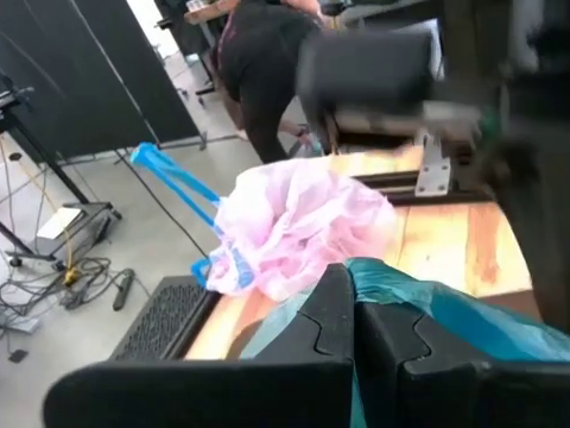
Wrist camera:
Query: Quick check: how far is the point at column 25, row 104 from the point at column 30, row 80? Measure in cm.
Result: 15.5 cm
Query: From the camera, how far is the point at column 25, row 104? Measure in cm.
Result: 243.7 cm
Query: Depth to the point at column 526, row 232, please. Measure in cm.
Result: 10.8 cm
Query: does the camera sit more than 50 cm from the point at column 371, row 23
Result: yes
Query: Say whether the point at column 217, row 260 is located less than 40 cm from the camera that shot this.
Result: no
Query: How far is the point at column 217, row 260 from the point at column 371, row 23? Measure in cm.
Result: 61.9 cm
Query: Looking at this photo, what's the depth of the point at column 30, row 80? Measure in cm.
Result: 246.5 cm
